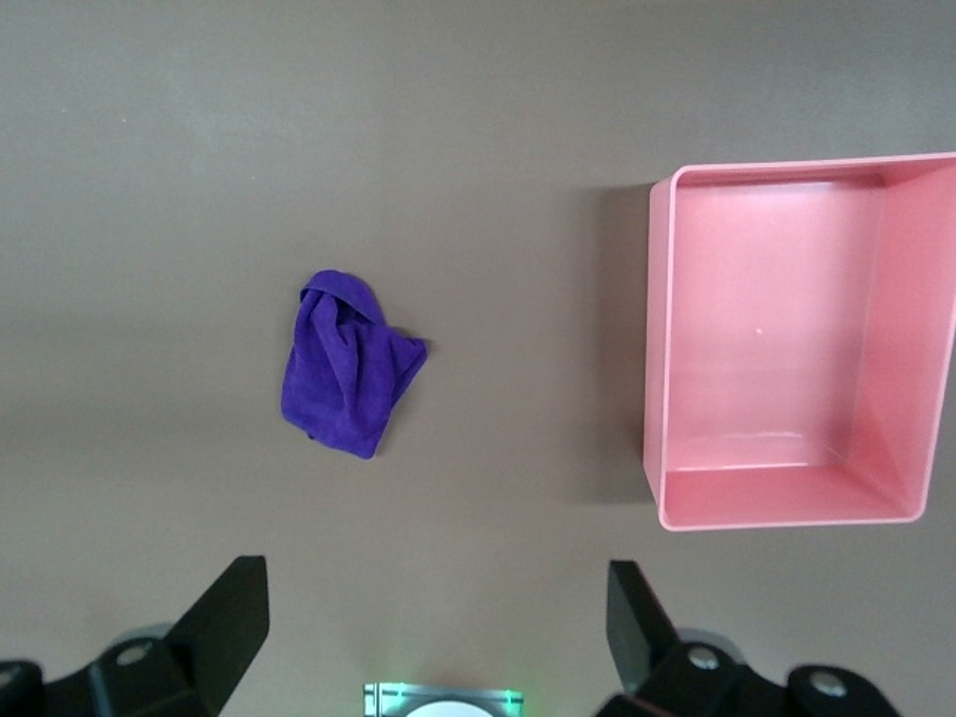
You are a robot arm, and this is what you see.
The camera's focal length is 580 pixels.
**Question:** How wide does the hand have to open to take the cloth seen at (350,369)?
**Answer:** 120 millimetres

